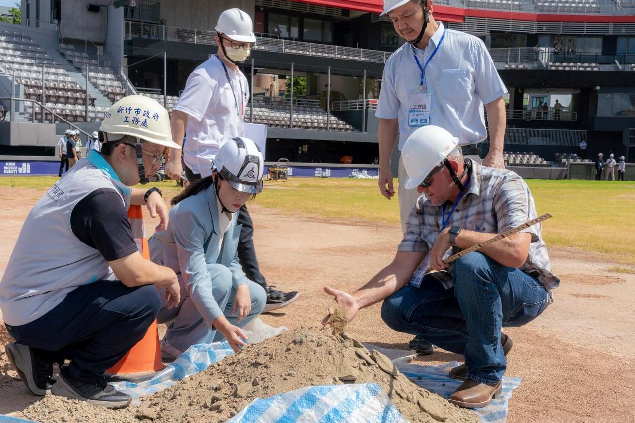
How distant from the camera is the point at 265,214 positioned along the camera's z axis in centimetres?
1347

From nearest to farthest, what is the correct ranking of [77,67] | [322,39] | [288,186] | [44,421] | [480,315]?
[44,421] → [480,315] → [288,186] → [77,67] → [322,39]

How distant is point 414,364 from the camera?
4.00 m

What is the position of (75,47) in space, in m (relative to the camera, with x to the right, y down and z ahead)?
(-12.94, -8.78, 34.97)

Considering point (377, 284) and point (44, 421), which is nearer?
point (44, 421)

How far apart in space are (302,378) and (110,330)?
1.03 m

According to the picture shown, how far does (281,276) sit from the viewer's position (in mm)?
6781

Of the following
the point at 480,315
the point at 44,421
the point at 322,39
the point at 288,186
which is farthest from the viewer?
the point at 322,39

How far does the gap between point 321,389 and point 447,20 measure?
4701cm

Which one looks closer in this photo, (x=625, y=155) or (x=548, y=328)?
(x=548, y=328)

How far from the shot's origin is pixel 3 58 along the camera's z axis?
97.6 feet

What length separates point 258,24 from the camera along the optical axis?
41938 millimetres

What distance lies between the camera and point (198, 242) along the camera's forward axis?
12.6ft

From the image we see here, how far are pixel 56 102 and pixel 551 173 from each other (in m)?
28.4

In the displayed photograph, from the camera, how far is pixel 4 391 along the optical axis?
3486mm

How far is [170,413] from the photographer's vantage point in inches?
116

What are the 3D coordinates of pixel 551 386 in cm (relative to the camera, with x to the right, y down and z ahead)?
(135, 100, 375)

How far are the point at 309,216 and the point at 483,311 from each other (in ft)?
33.1

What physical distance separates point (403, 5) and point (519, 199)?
166cm

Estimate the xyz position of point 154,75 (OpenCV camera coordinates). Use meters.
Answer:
(-9.38, -7.83, 37.50)

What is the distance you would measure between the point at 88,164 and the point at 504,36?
51.4 meters

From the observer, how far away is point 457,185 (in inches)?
135

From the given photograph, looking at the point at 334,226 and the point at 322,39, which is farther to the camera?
the point at 322,39
